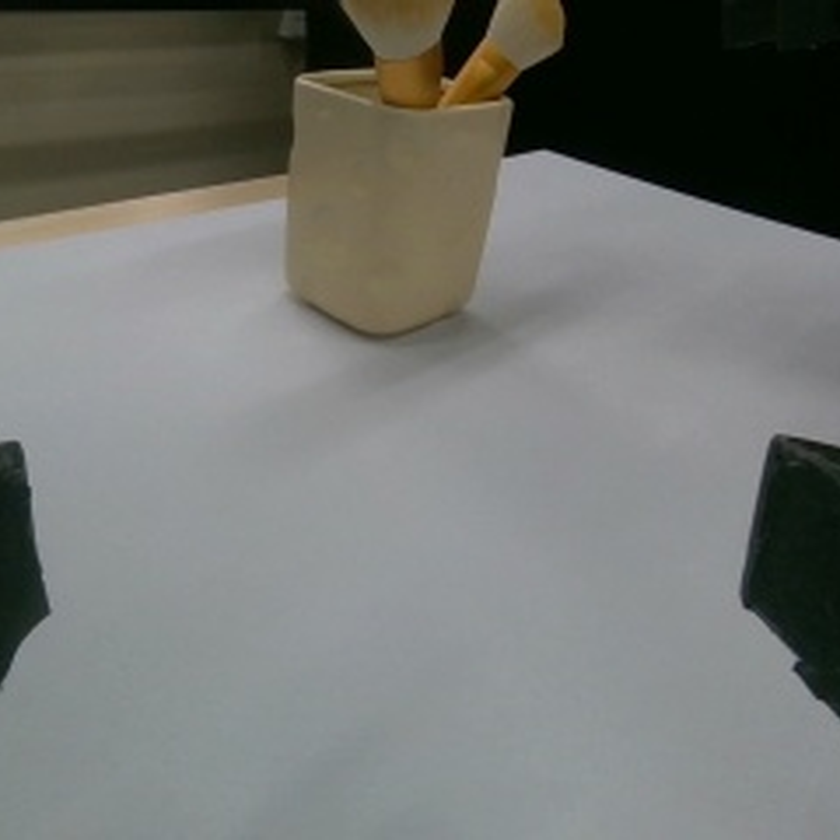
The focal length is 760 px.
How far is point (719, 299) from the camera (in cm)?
44.9
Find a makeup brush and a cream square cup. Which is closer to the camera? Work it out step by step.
Makeup brush: at (414, 36), depth ≈ 28.1 cm
Cream square cup: at (393, 166), depth ≈ 32.1 cm
Depths: 28.1 < 32.1
Answer: makeup brush
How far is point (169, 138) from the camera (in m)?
1.721
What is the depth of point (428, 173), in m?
0.326
